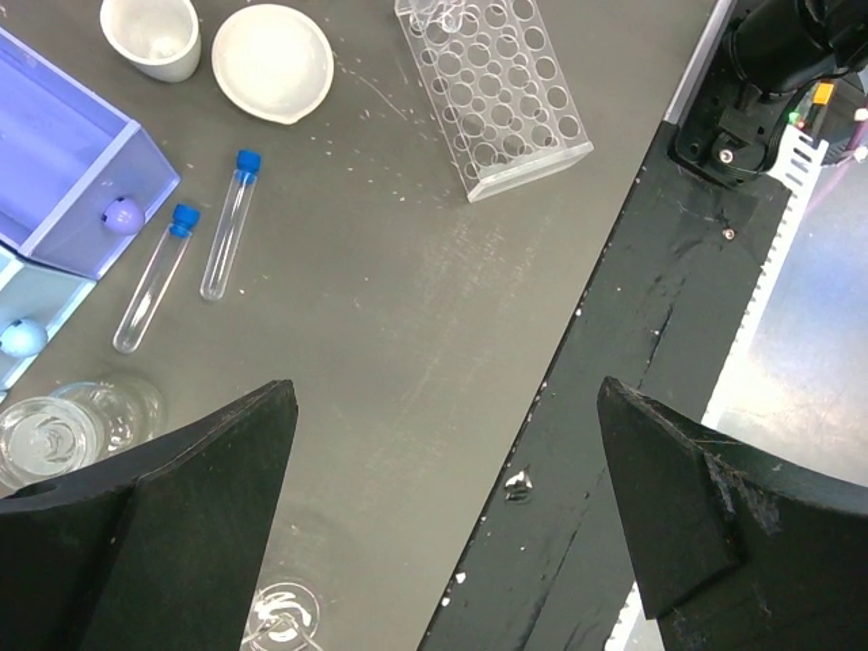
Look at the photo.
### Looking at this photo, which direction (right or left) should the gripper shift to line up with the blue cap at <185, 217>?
Left

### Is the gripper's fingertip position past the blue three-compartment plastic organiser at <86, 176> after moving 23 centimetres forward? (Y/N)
Y

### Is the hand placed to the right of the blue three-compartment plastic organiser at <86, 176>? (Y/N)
Y

